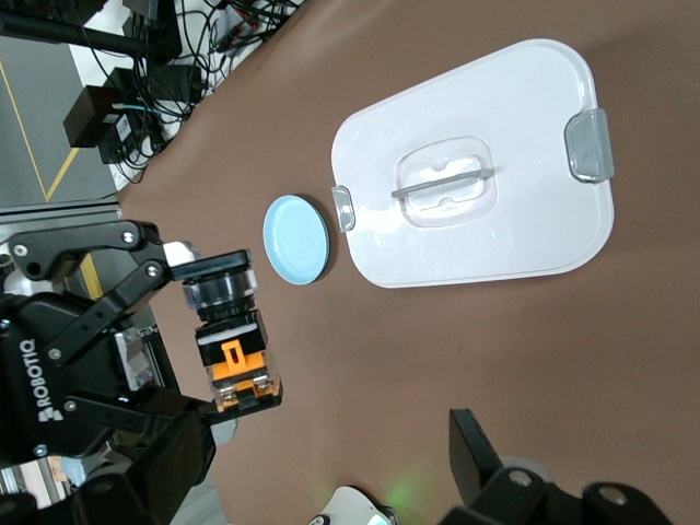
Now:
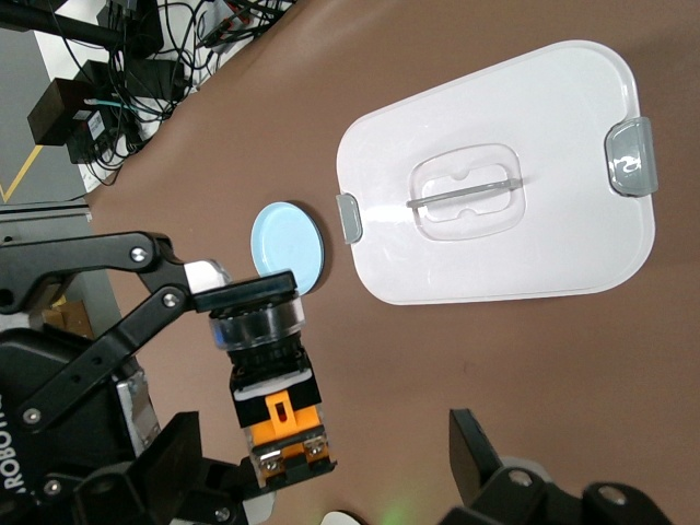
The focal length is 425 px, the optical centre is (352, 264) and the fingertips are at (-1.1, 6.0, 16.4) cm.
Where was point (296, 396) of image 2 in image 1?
[245, 344]
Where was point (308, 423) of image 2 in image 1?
[255, 365]
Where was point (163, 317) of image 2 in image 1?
[147, 284]
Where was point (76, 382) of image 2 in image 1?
[84, 330]
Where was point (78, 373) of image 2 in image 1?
[85, 324]
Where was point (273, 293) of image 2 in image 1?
[230, 266]
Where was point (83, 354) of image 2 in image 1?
[89, 310]
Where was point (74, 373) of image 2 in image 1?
[83, 324]
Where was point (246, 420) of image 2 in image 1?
[207, 360]
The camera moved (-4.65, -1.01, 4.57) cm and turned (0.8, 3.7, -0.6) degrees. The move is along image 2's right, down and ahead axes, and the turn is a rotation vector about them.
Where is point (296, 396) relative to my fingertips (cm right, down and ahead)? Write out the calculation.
In image 1: (245, 344)
Lens distortion: small
Corrected for the turn = (245, 344) rotated by (-0.8, -3.7, 0.6) degrees = (214, 350)
Parallax in x = 214 - 296 = -82 px
Pixels from centre = 214 - 352 = -138 px
Depth = (focal length · move right - pixels from centre · move ahead) / parallax = (425 · (-4.65) - (-138) · 4.57) / (-82) = (-1976.25 - (-630.66)) / (-82) = -1345.59 / (-82) = 16.4 cm
Right of the camera = (x - centre x) · depth / focal length = (296 - 352) · 16.4 / 425 = -2.2 cm
Down from the camera = (y - centre y) · depth / focal length = (396 - 264) · 16.4 / 425 = 5.1 cm
From the fingertips = (right, down, depth) - fingertips = (-2.2, 5.1, 16.4) - (-1.1, 6.0, 16.4) = (-1.1, -0.9, 0.0) cm
Would closing now pinch that exact spot? yes
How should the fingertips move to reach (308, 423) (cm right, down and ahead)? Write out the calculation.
In image 1: (255, 365)
Lens distortion: small
Corrected for the turn = (255, 365) rotated by (-0.8, -3.7, 0.6) degrees = (224, 372)
Parallax in x = 224 - 308 = -84 px
Pixels from centre = 224 - 352 = -128 px
Depth = (focal length · move right - pixels from centre · move ahead) / parallax = (425 · (-4.65) - (-128) · 4.57) / (-84) = (-1976.25 - (-584.96)) / (-84) = -1391.29 / (-84) = 16.6 cm
Right of the camera = (x - centre x) · depth / focal length = (308 - 352) · 16.6 / 425 = -1.7 cm
Down from the camera = (y - centre y) · depth / focal length = (423 - 264) · 16.6 / 425 = 6.2 cm
From the fingertips = (right, down, depth) - fingertips = (-1.7, 6.2, 16.6) - (-1.1, 6.0, 16.4) = (-0.6, 0.2, 0.2) cm
Would closing now pinch that exact spot? yes
